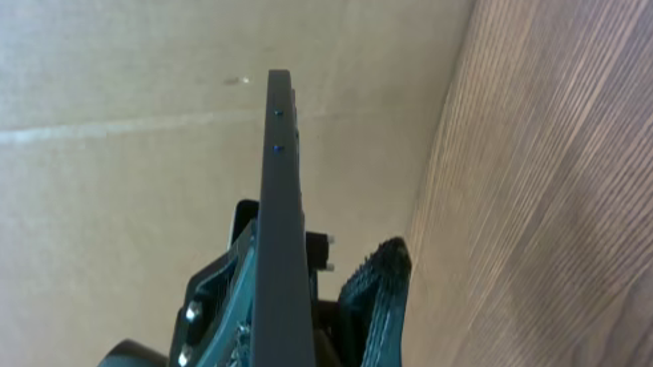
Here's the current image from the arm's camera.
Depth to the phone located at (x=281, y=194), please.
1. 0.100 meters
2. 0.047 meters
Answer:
1. 0.100 meters
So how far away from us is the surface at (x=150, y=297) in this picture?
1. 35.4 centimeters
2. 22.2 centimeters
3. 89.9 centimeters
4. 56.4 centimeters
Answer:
4. 56.4 centimeters
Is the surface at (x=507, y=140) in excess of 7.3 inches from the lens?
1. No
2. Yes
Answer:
2. Yes
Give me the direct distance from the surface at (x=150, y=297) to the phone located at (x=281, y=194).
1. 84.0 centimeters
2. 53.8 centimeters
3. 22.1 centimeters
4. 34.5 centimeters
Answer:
2. 53.8 centimeters
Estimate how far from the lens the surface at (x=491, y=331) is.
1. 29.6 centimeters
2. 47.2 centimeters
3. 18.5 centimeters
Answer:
2. 47.2 centimeters
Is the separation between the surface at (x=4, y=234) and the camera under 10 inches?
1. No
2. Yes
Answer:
1. No
